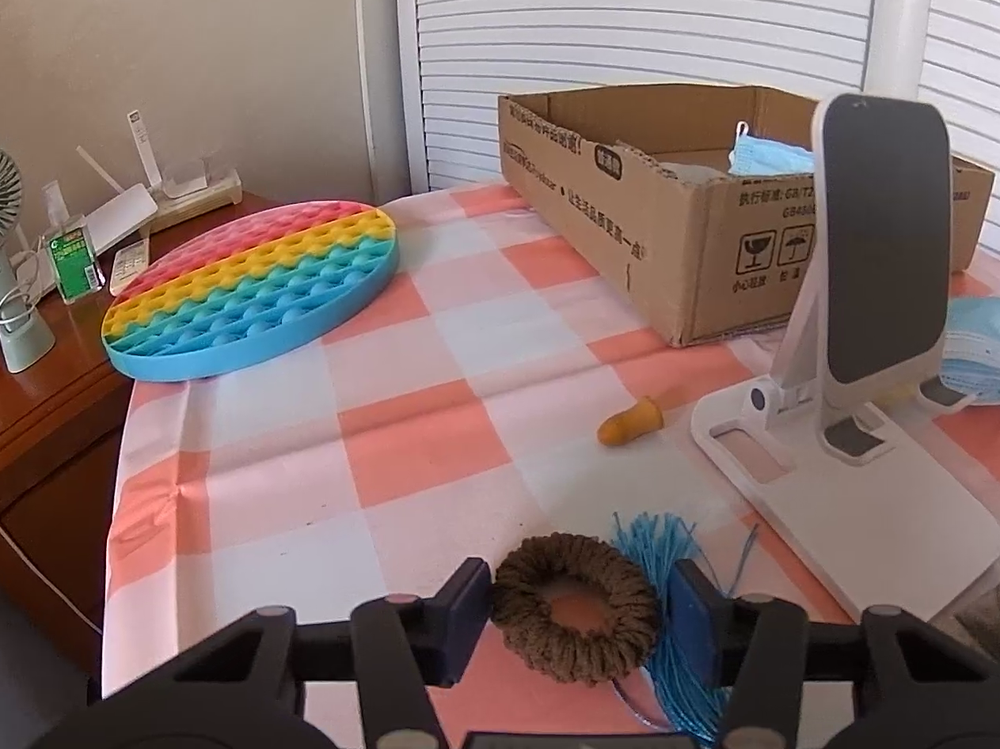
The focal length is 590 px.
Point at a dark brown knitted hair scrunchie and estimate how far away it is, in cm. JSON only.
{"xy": [572, 656], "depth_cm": 13.3}
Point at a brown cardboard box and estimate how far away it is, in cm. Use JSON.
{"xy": [708, 252], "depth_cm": 22.6}
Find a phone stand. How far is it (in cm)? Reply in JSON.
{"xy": [871, 513], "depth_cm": 18.0}
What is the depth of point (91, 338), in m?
0.378
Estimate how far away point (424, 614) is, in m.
0.103
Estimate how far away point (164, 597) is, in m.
0.150
